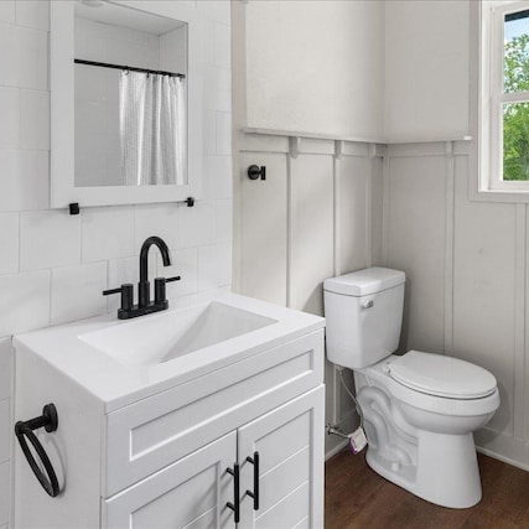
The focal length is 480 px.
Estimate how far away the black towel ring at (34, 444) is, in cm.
103.0
